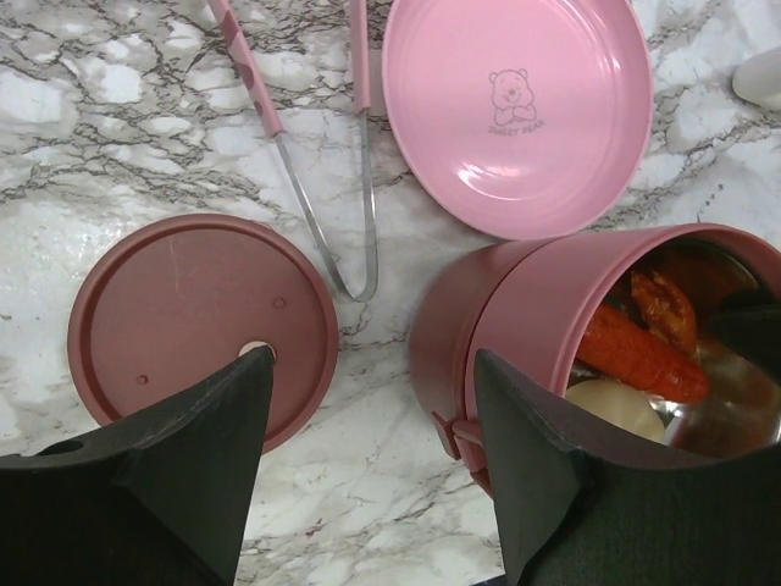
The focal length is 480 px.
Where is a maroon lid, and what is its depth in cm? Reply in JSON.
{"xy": [197, 287], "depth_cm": 27.6}
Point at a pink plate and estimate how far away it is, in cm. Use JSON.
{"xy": [519, 100], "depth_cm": 33.1}
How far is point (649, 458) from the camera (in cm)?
6.6
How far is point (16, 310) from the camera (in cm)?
25.4
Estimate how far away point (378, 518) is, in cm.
32.5
